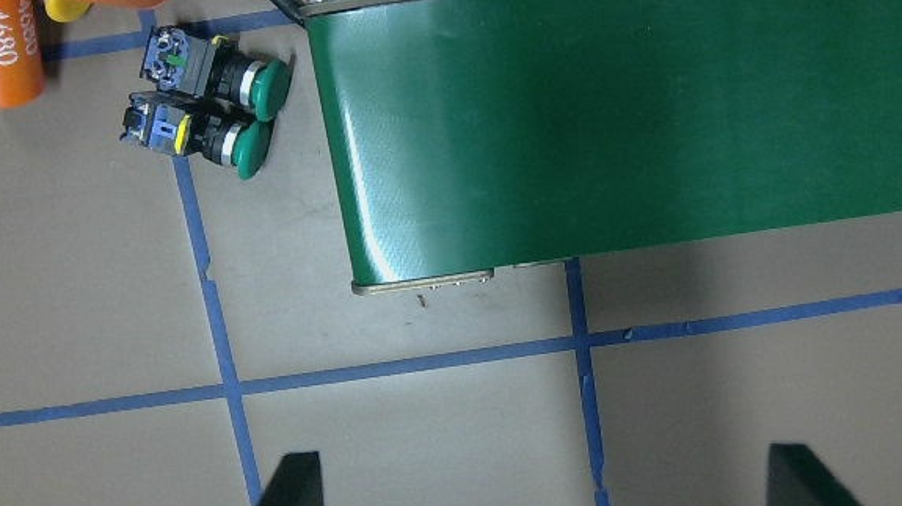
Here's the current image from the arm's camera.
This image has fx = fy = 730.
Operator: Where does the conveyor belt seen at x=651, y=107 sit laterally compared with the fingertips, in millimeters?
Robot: 78 millimeters to the right
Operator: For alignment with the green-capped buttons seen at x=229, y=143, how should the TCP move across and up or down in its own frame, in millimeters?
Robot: 164 millimeters to the left, 64 millimeters up
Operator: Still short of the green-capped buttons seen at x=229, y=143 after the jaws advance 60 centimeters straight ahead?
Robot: no
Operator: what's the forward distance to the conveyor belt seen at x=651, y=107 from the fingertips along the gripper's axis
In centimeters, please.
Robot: about 23.8 centimeters
